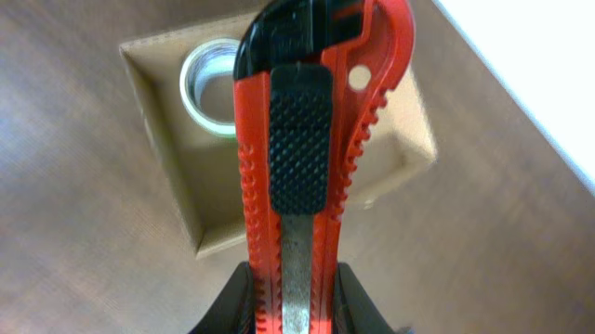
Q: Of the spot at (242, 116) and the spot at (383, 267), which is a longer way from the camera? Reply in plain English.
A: Between the spot at (242, 116) and the spot at (383, 267), the object deeper in the scene is the spot at (383, 267).
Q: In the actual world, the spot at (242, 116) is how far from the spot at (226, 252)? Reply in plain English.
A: In the real scene, the spot at (242, 116) and the spot at (226, 252) are separated by 32.4 centimetres, point to point.
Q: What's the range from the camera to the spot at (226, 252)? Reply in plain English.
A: The spot at (226, 252) sits 36.3 centimetres from the camera.
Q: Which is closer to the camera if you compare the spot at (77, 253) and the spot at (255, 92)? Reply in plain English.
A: Between the spot at (77, 253) and the spot at (255, 92), the one that comes first in depth is the spot at (255, 92).
